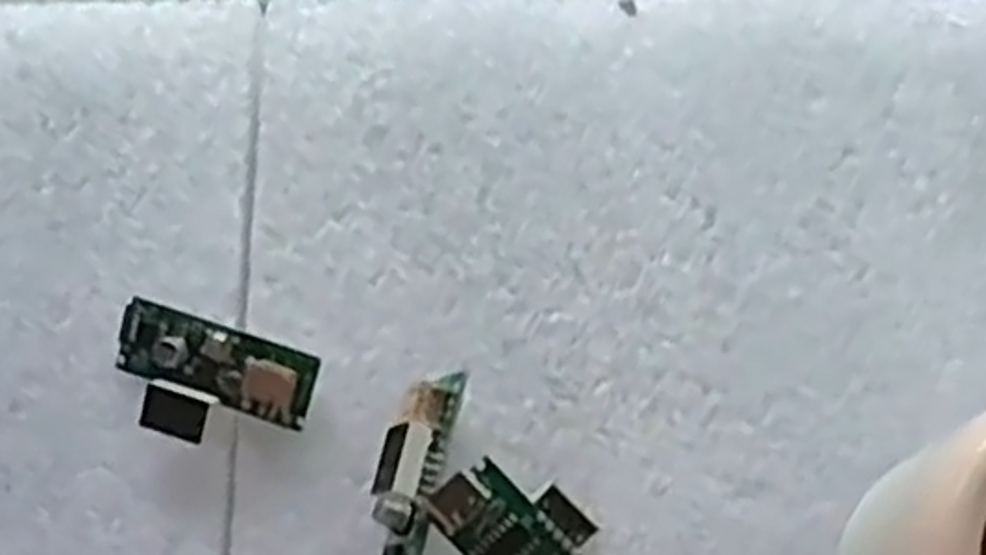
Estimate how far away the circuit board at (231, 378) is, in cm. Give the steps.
Endpoints: (117, 352), (307, 414)
Actual size ≈ 3.6 cm
Size in pixels = √((307 − 117)² + (414 − 352)²) = 200 px
Focal length ≈ 1170 px
Depth = focal length × actual size ÷ size in pixels = 1170 × 3.6 ÷ 200 = 21.1 cm
